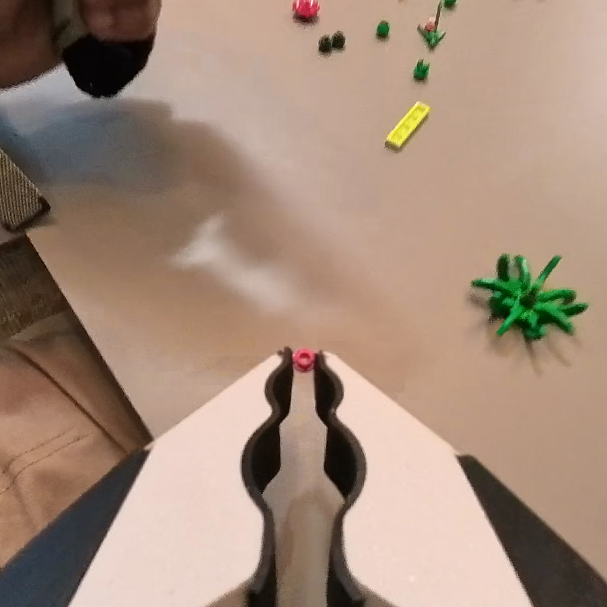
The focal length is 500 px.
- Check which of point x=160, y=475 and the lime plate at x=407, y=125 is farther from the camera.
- The lime plate at x=407, y=125
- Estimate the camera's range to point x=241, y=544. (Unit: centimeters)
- 7.0 centimeters
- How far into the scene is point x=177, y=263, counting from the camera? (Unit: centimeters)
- 22.1 centimeters
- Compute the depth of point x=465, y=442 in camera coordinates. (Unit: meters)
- 0.184 meters
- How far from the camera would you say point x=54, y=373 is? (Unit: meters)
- 0.237 meters
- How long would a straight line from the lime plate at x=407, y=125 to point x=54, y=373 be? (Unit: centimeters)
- 21.0 centimeters
